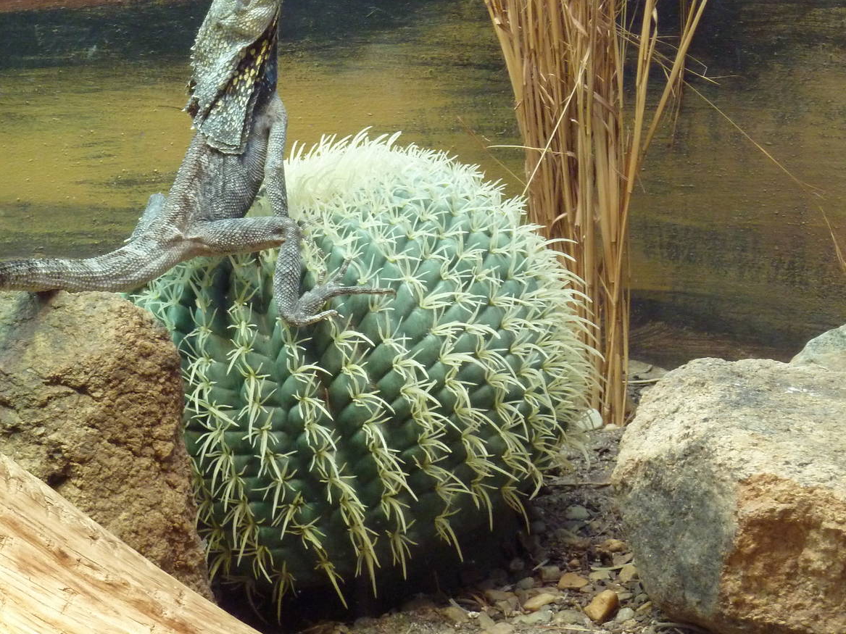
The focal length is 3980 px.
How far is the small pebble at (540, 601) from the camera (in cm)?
223.9
